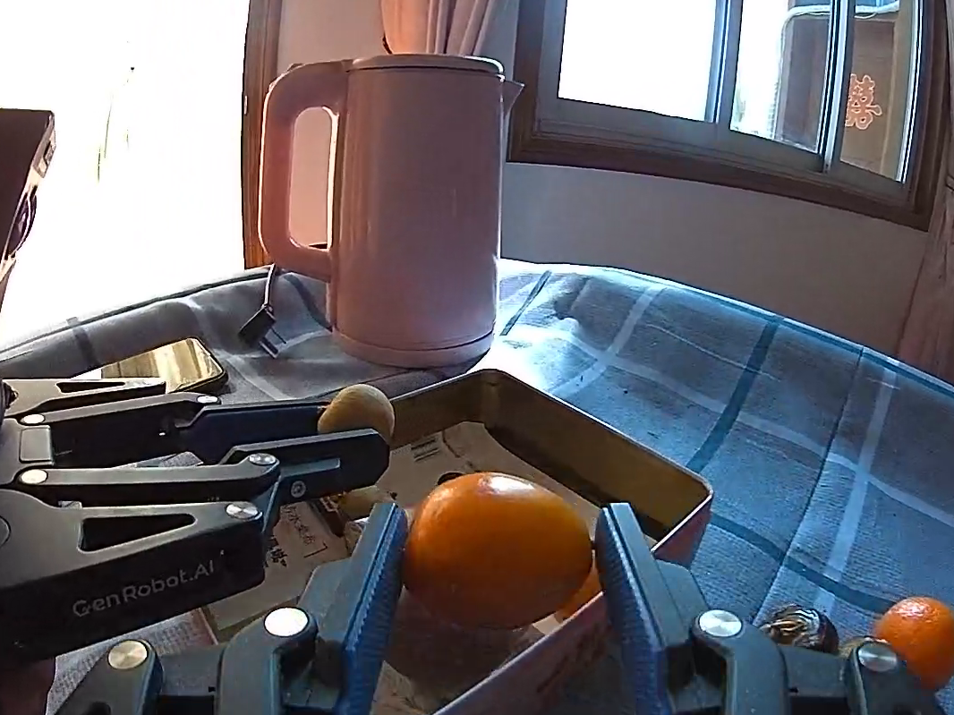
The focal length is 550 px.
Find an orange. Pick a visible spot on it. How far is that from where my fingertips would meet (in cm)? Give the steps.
Where the fingertips would meet: pixel (502, 526), depth ≈ 12.9 cm
Orange: pixel (498, 551), depth ≈ 10.2 cm
Ahead = object depth − fingertip depth = 10.2 − 12.9 = -2.7 cm
Right of the fingertips ≈ -0.1 cm
Down from the fingertips ≈ -0.3 cm
Straight-line distance = √(ahead² + right² + down²) = √((-2.7)² + (-0.1)² + (-0.3)²) = 2.7 cm
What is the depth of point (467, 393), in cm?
31.0
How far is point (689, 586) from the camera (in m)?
0.086
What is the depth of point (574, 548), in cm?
10.7
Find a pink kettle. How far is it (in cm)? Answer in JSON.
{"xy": [419, 123], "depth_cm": 34.6}
